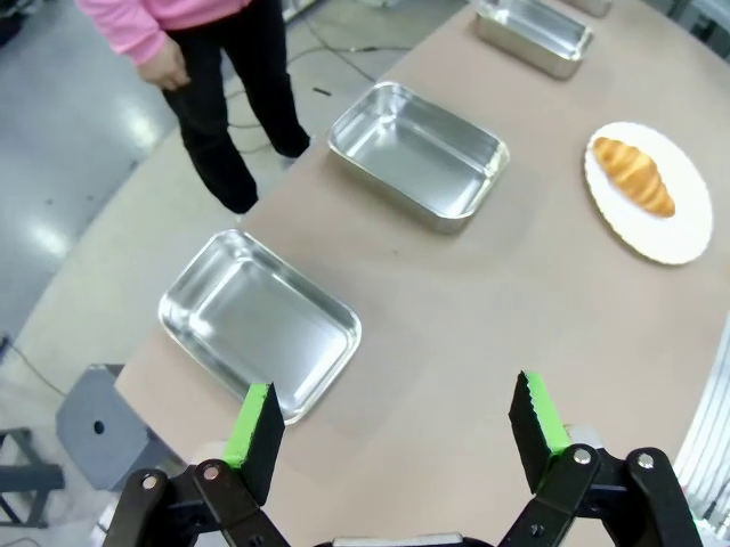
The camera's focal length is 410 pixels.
Which is the closer of the two, the spot at pixel [525, 67] or the end container at [257, 319]?

In this photo, of the spot at pixel [525, 67] and the end container at [257, 319], the one closer to the camera is the end container at [257, 319].

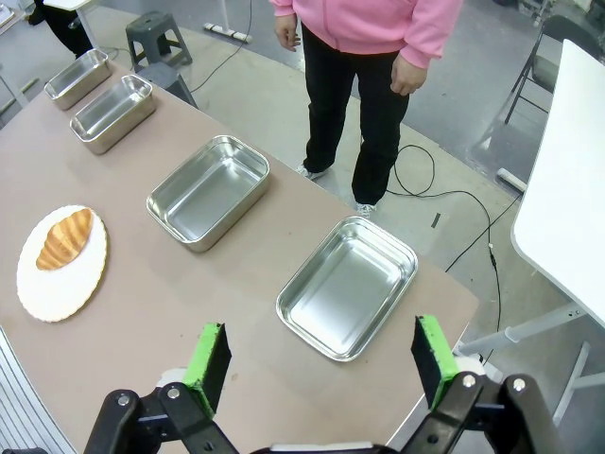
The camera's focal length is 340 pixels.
Which is the closer of the two, the spot at pixel [91, 132] or the bread at [65, 239]?

In this photo, of the spot at pixel [91, 132] and the bread at [65, 239], the one closer to the camera is the bread at [65, 239].

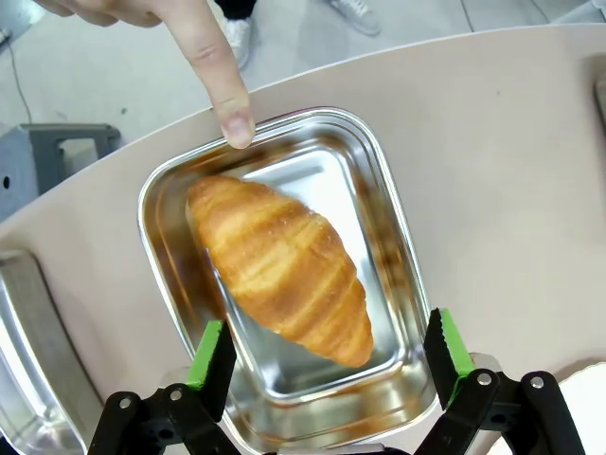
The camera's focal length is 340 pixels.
Which is the closer of the two, the spot at pixel [62, 204] or the container at [393, 246]?

In this photo, of the spot at pixel [62, 204] and the container at [393, 246], the one closer to the camera is the container at [393, 246].

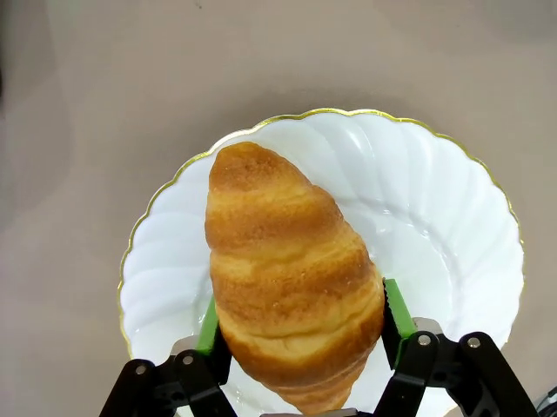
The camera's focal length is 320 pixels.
Which is the closer of the two, the spot at pixel [287, 308] or the spot at pixel [97, 179]?

In this photo, of the spot at pixel [287, 308] and the spot at pixel [97, 179], the one closer to the camera is the spot at pixel [287, 308].

